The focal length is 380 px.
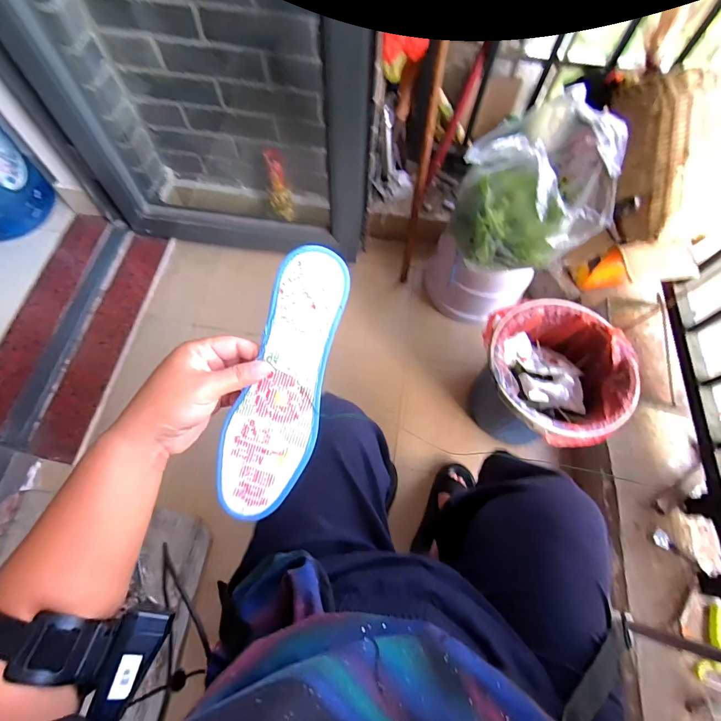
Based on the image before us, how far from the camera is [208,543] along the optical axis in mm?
701

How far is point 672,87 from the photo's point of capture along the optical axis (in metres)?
0.711

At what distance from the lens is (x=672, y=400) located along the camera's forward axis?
86.8cm

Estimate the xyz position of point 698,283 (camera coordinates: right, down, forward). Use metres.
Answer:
(0.783, -0.178, 0.883)

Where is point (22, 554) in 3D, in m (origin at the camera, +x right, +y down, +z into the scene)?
(-0.230, 0.132, 0.260)

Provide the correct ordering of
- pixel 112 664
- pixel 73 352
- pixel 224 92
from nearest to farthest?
pixel 112 664
pixel 224 92
pixel 73 352

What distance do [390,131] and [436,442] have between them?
83.8 centimetres

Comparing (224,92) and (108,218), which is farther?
(108,218)

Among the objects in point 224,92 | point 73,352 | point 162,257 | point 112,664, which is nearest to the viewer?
point 112,664

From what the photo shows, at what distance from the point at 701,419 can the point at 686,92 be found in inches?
25.09

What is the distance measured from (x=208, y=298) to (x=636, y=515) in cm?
121.9

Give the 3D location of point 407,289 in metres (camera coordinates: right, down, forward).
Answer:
(0.148, -0.223, 1.196)

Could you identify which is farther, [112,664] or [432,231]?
[432,231]

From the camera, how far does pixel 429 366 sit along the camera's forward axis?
42.36 inches

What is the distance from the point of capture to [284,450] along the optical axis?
1.103 ft

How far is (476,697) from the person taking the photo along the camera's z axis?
25.6 cm

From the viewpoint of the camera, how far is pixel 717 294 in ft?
2.716

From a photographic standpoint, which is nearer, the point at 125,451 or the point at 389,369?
the point at 125,451

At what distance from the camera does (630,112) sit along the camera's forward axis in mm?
780

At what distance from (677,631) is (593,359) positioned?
0.536 metres

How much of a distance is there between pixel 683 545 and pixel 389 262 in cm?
98.0

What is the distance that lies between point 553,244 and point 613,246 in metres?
0.265

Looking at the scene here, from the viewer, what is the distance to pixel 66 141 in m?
0.957
